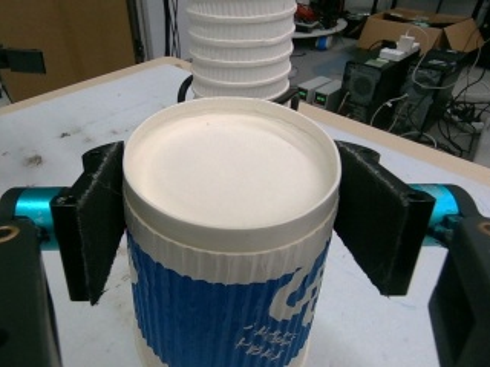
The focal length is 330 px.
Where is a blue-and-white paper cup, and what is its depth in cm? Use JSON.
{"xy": [233, 161], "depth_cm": 9.1}
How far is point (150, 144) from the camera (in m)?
0.095
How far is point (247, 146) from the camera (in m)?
0.096
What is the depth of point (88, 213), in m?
0.075
